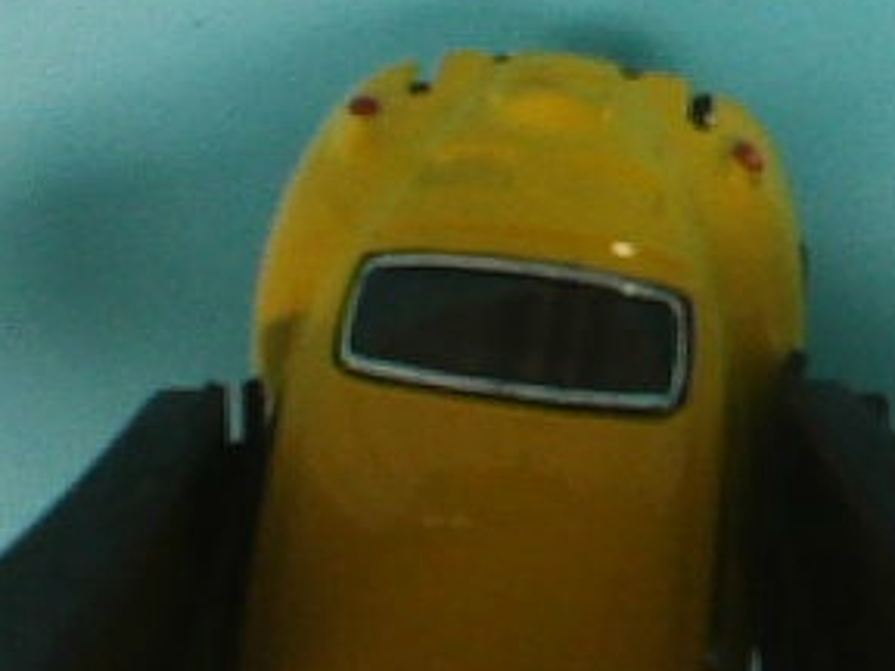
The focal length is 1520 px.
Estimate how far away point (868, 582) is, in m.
0.09
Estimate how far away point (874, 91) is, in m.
0.17
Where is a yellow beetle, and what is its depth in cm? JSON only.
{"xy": [532, 321], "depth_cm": 11.1}
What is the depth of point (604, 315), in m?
0.11
